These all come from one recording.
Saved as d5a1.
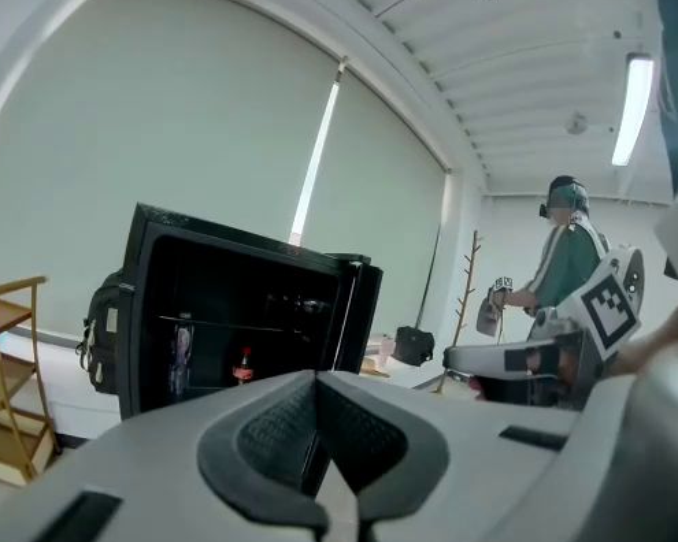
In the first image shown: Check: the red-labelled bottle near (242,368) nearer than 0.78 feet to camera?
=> no
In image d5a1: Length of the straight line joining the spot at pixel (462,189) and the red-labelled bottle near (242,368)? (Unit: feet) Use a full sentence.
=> A straight line from the spot at pixel (462,189) to the red-labelled bottle near (242,368) would be 9 feet long.
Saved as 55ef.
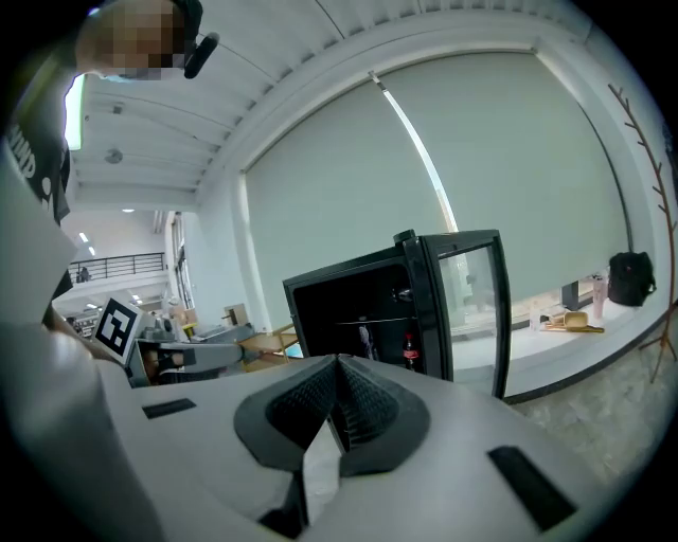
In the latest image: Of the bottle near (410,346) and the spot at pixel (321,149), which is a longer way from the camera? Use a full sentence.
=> Between the bottle near (410,346) and the spot at pixel (321,149), the more distant from the lens is the spot at pixel (321,149).
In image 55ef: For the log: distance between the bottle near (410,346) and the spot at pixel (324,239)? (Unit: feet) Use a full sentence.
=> The distance of the bottle near (410,346) from the spot at pixel (324,239) is about 3 feet.
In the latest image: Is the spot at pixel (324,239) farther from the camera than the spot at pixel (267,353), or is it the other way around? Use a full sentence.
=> Of the spot at pixel (324,239) and the spot at pixel (267,353), the camera is farther from the spot at pixel (267,353).
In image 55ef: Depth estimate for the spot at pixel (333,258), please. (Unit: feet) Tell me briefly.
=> The spot at pixel (333,258) sits 4 feet from the camera.
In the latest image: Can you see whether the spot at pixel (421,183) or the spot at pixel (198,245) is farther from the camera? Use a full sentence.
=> When the spot at pixel (421,183) and the spot at pixel (198,245) are compared by camera distance, the farther is the spot at pixel (198,245).
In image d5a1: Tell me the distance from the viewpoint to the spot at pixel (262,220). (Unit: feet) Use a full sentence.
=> The camera's distance to the spot at pixel (262,220) comes out to 3 feet.
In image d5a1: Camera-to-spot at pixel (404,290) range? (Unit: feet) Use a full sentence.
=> From the lens, the spot at pixel (404,290) is about 7 feet away.
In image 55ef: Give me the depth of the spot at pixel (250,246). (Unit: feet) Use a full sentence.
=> Seen from the camera, the spot at pixel (250,246) lies at a depth of 5 feet.
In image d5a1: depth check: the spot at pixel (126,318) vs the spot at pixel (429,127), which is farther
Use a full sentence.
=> When the spot at pixel (126,318) and the spot at pixel (429,127) are compared by camera distance, the farther is the spot at pixel (429,127).
